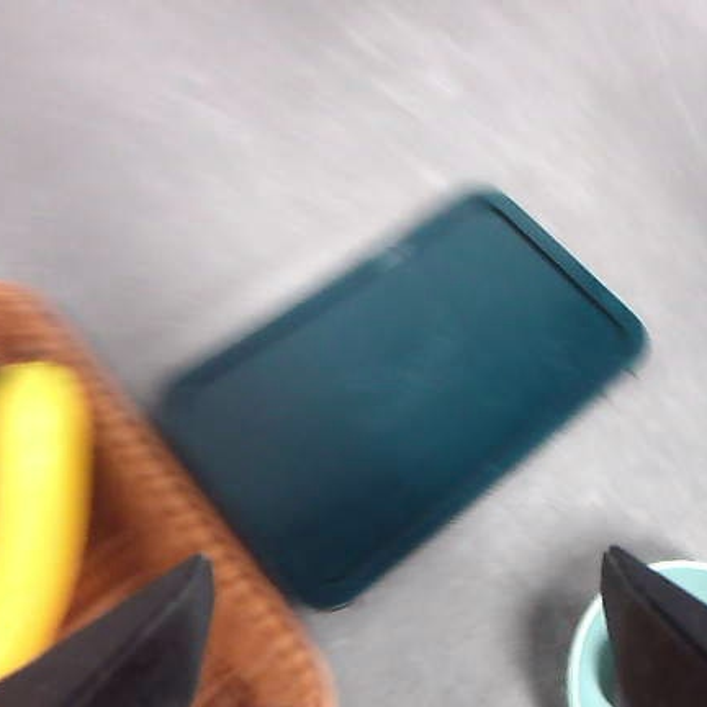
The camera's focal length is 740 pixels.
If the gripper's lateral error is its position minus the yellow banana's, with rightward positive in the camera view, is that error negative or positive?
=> Positive.
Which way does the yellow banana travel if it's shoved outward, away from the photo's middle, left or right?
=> Left.
